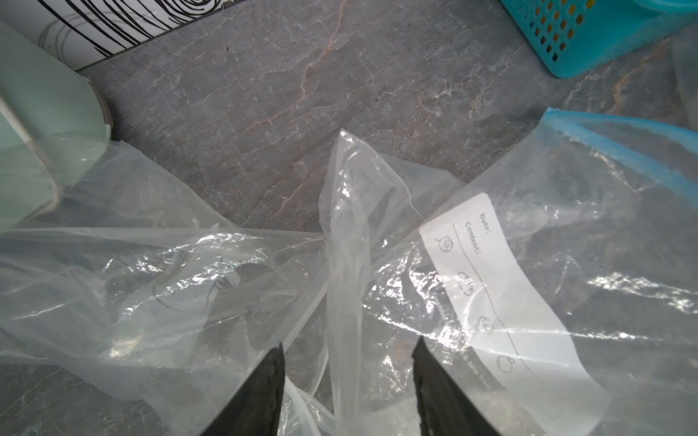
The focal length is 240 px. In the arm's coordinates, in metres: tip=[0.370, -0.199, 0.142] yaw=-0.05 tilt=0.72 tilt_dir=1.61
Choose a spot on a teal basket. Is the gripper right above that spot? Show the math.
Teal basket: pixel (578, 33)
Spot straight below the gripper: (358, 316)
Error right in the picture ≈ 0.189 m
Error up in the picture ≈ 0.218 m
Picture right, in the arm's axes = (cos(yaw), sin(yaw)) = (cos(-0.05), sin(-0.05)) = (0.999, -0.050)
Picture up, in the arm's axes = (-sin(yaw), cos(yaw)) = (0.050, 0.999)
Move = error right × picture right + error up × picture up = 0.189 × (0.999, -0.050) + 0.218 × (0.050, 0.999) = (0.200, 0.208) m
Goal = tip + move = (0.370, -0.199) + (0.200, 0.208) = (0.570, 0.009) m
Length of the move = √(0.200² + 0.208²) = 0.289 m
Lined up (within 0.02 m)? 0.289 ≥ 0.02, so no
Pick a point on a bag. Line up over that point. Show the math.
Bag: pixel (153, 297)
Spot straight below the gripper: (358, 316)
Error right in the picture ≈ -0.155 m
Error up in the picture ≈ 0.018 m
Picture right, in the arm's axes = (cos(yaw), sin(yaw)) = (cos(-0.05), sin(-0.05)) = (0.999, -0.050)
Picture up, in the arm's axes = (-sin(yaw), cos(yaw)) = (0.050, 0.999)
Move = error right × picture right + error up × picture up = -0.155 × (0.999, -0.050) + 0.018 × (0.050, 0.999) = (-0.154, 0.026) m
Goal = tip + move = (0.370, -0.199) + (-0.154, 0.026) = (0.216, -0.173) m
Length of the move = √((-0.154)² + 0.026²) = 0.156 m
Already lined up (within 0.02 m)? 0.156 ≥ 0.02, so no
